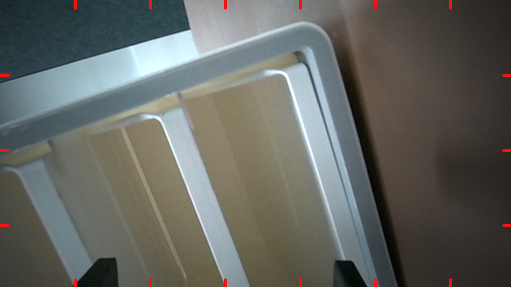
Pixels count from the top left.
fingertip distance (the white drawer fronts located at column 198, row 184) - 47 mm
